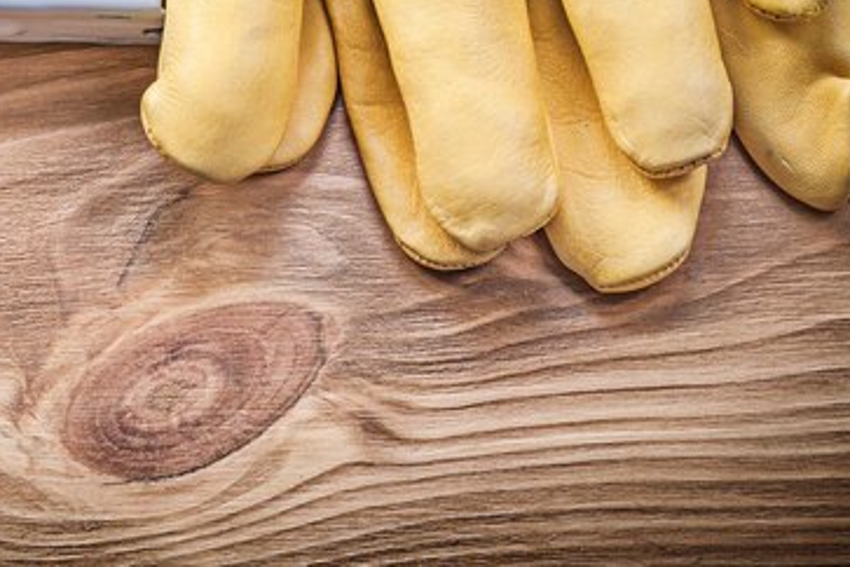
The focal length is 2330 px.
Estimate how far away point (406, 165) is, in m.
0.417
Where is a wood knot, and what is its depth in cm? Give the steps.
Pixel: (193, 390)
Endpoints: (69, 446), (321, 329)
Size in the image = √((321 − 69)² + (446 − 329)²) = 278 px
True size ≈ 5.0 cm
Distance from the camera = focal length × true size ÷ size in the image = 2330 × 5.0 ÷ 278 = 41.9 cm
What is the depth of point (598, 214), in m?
0.410
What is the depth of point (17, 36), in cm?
42.3
